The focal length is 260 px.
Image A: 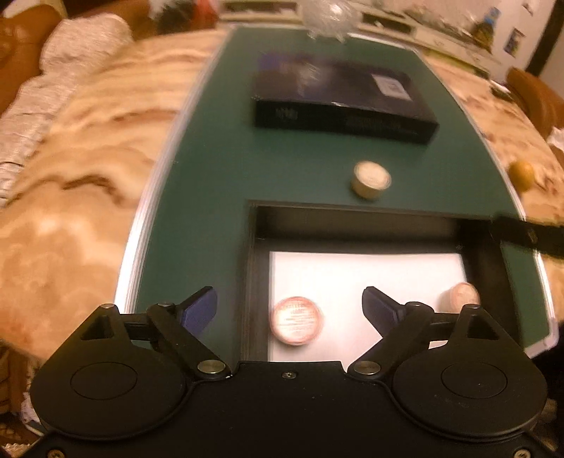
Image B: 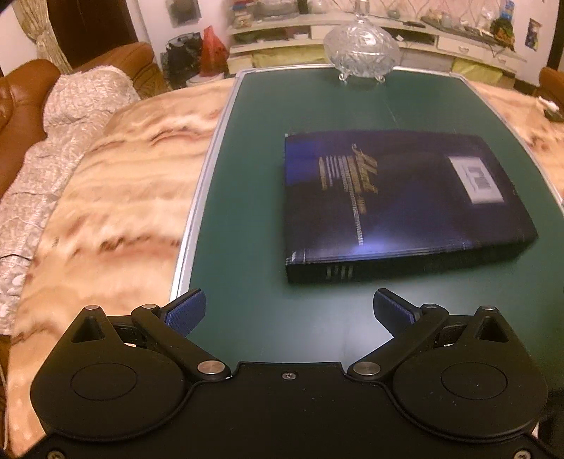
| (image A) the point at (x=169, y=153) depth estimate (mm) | 315 |
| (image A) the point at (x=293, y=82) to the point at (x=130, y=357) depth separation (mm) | 281 |
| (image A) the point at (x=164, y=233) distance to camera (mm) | 259 |
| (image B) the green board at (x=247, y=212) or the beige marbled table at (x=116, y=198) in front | green board |
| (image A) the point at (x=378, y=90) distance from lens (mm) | 353 |
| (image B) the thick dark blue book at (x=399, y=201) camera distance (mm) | 228 |
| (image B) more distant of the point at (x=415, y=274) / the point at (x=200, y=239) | point at (x=200, y=239) |
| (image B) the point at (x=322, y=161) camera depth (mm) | 264 |
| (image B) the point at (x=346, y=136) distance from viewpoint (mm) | 286 |
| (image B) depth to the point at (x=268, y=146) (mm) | 365 |
